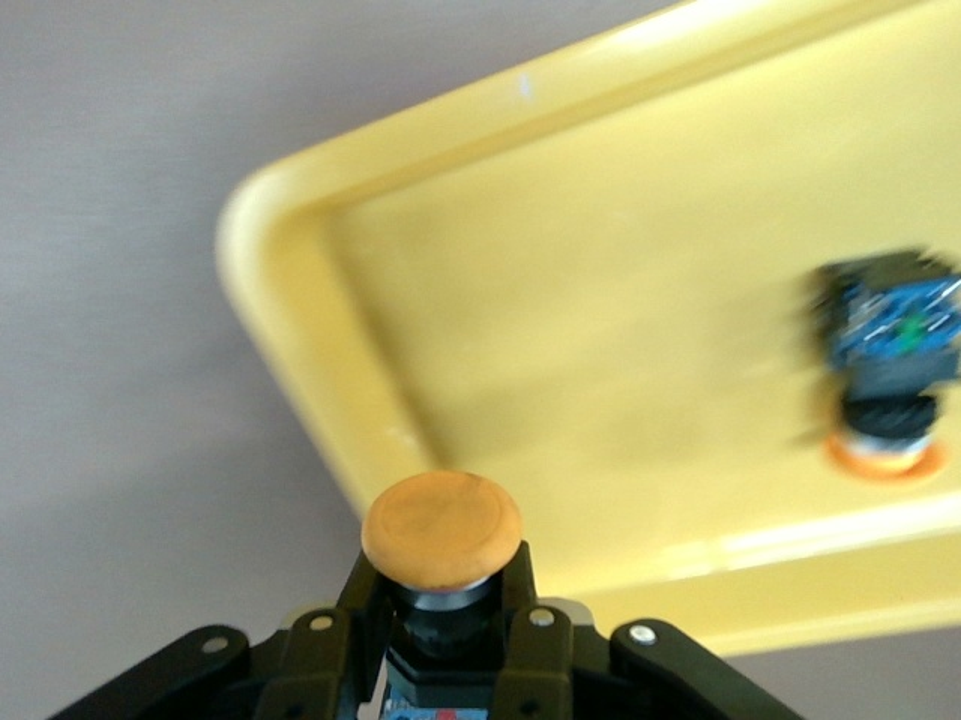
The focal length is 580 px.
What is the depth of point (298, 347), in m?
0.21
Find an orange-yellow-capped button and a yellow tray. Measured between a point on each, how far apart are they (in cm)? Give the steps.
Orange-yellow-capped button: at (442, 531), depth: about 14.1 cm
Yellow tray: at (532, 284), depth: about 21.5 cm
Gap across the image: about 7.5 cm
Depth gap = 21.5 - 14.1 = 7.4 cm
Distance = sqrt(gap across the image^2 + depth gap^2) = sqrt(7.5^2 + 7.4^2) = 10.5 cm
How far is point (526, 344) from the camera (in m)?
0.23
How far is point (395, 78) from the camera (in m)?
0.18
